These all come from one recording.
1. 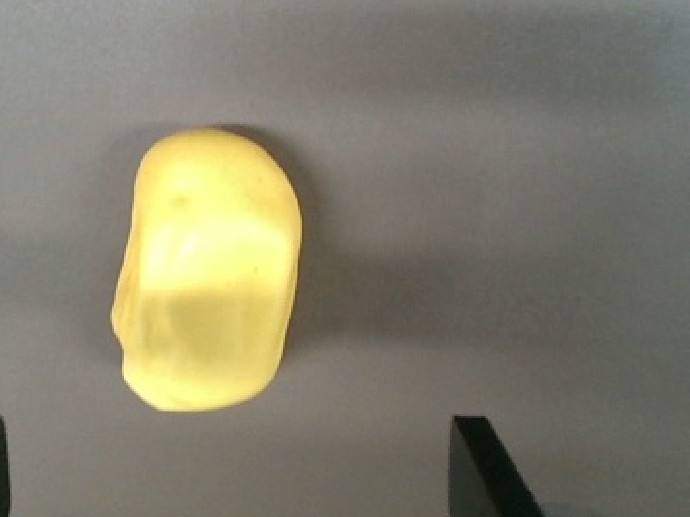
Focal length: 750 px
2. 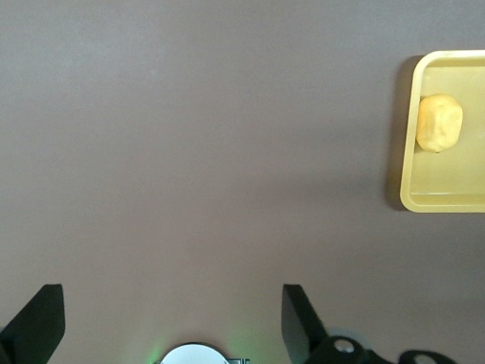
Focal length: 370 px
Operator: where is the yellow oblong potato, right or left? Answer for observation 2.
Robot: right
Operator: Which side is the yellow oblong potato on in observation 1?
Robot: left
